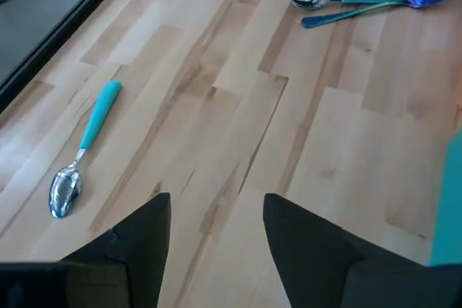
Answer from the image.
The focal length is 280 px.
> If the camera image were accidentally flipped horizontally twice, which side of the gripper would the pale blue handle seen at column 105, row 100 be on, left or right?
left
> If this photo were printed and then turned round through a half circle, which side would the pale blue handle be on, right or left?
right
